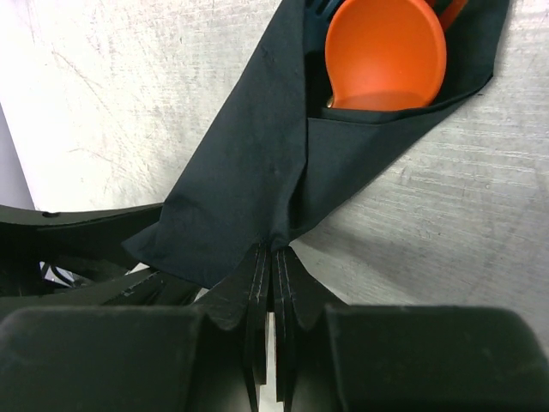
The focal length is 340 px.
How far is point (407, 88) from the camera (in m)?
0.104
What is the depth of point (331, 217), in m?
0.155
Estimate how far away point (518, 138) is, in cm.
9.9
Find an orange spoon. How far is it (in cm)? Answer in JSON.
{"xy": [386, 46], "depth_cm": 10.3}
